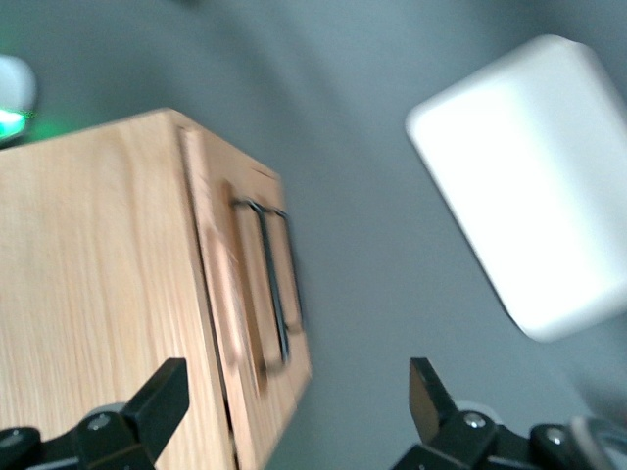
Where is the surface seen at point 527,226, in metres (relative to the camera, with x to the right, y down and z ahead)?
(0.326, -0.014, 0.584)

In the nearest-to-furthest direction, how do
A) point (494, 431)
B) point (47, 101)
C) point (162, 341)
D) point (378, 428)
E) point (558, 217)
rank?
point (494, 431) → point (162, 341) → point (558, 217) → point (378, 428) → point (47, 101)

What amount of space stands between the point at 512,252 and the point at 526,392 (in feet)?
0.723

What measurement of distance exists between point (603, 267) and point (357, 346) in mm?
397

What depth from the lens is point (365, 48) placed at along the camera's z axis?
2.020ft

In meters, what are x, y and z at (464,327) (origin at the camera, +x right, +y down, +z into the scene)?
(0.233, 0.146, 0.598)

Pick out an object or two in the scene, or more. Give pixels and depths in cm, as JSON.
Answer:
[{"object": "tray", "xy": [534, 186], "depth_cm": 58.3}, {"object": "cabinet", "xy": [98, 285], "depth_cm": 31.1}]

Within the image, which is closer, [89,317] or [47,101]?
[89,317]

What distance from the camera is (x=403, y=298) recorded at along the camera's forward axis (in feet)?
2.000

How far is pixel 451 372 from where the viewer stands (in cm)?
60.0

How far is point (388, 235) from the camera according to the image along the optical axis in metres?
0.612

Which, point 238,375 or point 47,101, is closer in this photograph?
point 238,375

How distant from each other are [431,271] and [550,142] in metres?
0.271

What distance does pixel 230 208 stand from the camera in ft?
1.196

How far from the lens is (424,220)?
60.5cm

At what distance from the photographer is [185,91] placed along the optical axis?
659 millimetres

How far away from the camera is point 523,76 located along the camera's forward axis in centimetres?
58.3

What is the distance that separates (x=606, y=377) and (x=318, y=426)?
455mm
